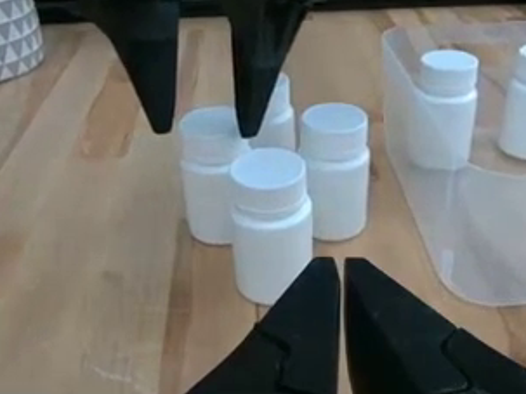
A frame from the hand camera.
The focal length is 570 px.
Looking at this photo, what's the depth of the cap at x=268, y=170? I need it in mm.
259 mm
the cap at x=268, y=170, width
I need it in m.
0.033 m
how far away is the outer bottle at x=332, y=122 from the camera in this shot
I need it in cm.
29.7 cm
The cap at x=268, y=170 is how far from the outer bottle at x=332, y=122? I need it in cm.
5.6 cm
